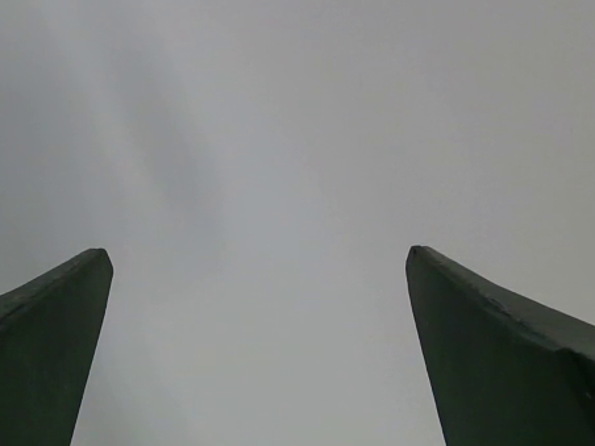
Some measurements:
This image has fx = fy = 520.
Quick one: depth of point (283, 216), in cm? The camera is separated from point (283, 216) by 32.8 cm.
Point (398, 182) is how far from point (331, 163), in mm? Between point (331, 163) and point (398, 182), the distance is 49 mm.
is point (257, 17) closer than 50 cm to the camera Yes.
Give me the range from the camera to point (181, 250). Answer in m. In this image, the depth of point (181, 250) is roughly 0.310 m.
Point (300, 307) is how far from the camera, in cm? The z-distance from the camera to point (300, 307) is 33.4 cm.
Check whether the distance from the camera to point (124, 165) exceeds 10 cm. Yes.
